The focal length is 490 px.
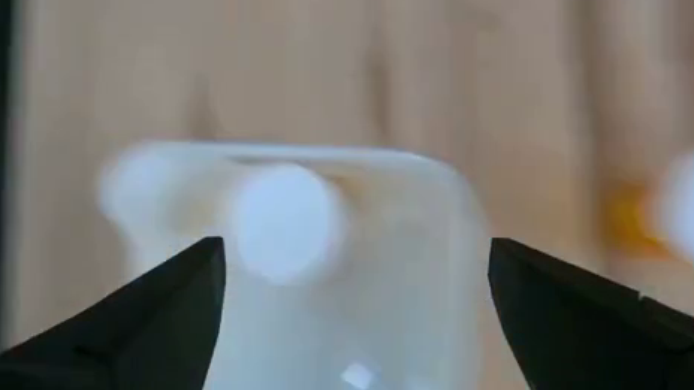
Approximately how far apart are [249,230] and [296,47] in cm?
12.5

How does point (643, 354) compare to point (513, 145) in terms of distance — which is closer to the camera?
point (643, 354)

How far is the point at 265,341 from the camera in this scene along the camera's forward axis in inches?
9.87

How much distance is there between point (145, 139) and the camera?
0.880ft

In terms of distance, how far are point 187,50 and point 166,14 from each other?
27mm

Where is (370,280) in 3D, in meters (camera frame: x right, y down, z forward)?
(0.011, 0.043, 0.247)

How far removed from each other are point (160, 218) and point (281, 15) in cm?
13.2

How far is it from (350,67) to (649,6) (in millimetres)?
151

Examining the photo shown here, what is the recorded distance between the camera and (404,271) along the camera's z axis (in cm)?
24.6

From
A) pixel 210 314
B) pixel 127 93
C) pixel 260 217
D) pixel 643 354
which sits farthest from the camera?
pixel 127 93

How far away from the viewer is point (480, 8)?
0.252 meters

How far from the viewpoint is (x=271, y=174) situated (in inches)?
7.23

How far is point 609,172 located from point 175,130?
226 mm

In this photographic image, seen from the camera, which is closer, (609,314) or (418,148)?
(609,314)

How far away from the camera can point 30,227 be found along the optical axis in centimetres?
27.2

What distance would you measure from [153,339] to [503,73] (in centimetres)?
22.5

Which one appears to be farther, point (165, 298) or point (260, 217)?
point (260, 217)

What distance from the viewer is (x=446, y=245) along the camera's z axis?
24.5cm

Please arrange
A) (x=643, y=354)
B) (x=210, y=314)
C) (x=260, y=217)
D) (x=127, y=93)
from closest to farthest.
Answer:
(x=643, y=354) → (x=210, y=314) → (x=260, y=217) → (x=127, y=93)

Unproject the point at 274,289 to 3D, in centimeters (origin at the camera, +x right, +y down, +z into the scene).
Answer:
(-3.8, 4.9, 25.2)

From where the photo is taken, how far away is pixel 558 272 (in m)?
0.088

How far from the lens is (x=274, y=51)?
264 millimetres

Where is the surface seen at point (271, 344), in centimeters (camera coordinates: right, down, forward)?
(-3.9, 7.7, 25.0)
